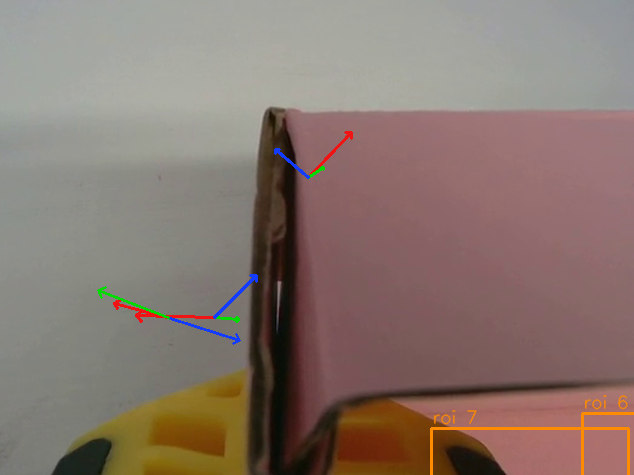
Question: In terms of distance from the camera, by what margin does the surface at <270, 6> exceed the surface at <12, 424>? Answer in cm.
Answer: Estimated 18 cm.

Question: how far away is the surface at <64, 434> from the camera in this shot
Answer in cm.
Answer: Depth: 18 cm.

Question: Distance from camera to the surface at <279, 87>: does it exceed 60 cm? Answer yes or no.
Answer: No

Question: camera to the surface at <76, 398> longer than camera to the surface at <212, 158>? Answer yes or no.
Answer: No

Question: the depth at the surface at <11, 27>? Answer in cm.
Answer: Somewhere near 29 cm.

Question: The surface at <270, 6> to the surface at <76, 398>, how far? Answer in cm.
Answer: That's roughly 30 cm.

